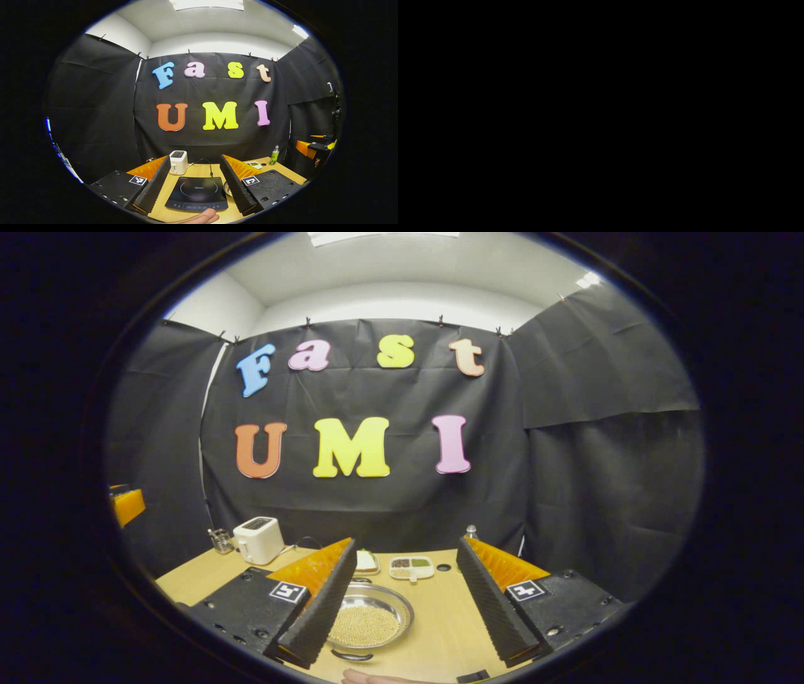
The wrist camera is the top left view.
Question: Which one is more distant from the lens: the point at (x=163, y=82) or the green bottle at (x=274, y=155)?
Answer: the point at (x=163, y=82)

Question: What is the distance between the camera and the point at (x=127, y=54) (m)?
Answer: 0.757 m

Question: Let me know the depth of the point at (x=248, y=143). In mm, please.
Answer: 828 mm

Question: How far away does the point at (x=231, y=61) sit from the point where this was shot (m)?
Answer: 0.978 m

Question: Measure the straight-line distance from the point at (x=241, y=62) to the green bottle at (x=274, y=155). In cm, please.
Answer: 114.7 cm

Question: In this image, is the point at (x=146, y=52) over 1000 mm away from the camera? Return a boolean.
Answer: true

